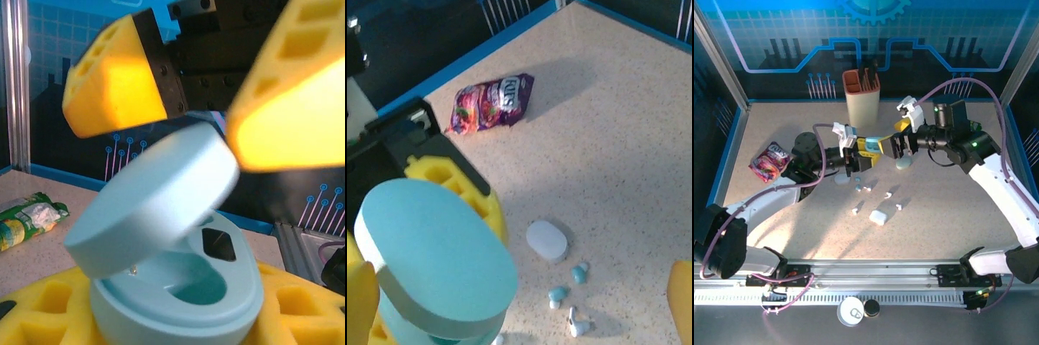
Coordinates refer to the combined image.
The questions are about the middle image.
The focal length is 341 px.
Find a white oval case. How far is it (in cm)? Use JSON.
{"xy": [546, 239], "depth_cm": 43.7}
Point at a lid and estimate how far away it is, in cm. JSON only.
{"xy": [434, 254], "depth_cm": 10.3}
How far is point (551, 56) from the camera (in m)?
0.697
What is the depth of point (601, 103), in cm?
58.4
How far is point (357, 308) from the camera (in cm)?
8.2
